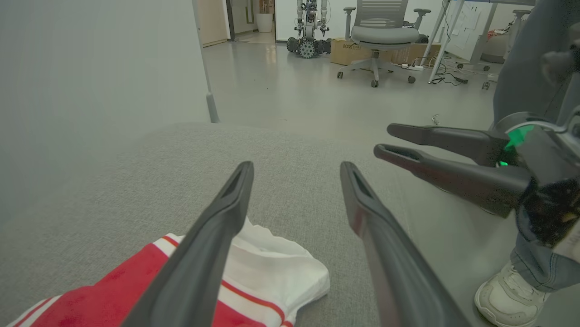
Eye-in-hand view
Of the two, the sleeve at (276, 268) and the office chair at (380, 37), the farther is the office chair.
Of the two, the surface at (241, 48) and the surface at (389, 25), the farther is the surface at (241, 48).
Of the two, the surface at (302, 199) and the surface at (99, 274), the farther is the surface at (302, 199).
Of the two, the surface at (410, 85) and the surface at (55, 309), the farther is the surface at (410, 85).
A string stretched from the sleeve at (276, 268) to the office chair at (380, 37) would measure 2.1 m.
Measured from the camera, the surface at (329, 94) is 1.8 m away.
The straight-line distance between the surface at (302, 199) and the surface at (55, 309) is 0.2 m.
